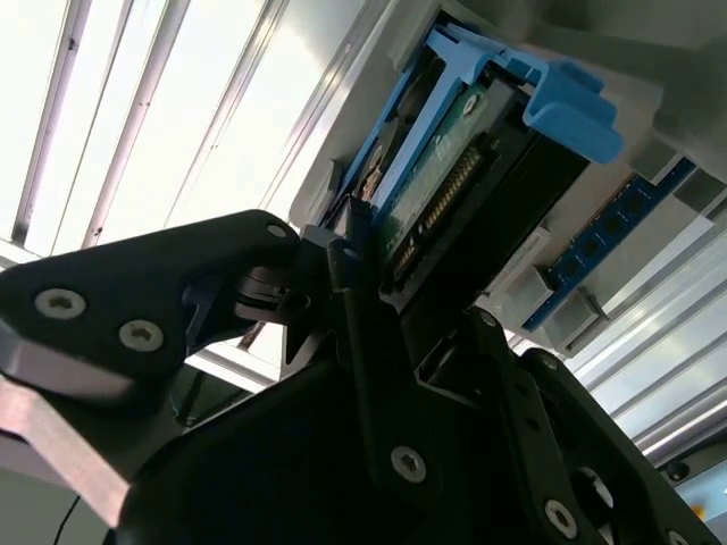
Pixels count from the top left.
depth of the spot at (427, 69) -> about 6.9 in
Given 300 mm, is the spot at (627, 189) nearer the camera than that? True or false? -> true
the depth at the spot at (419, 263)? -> about 4.6 in
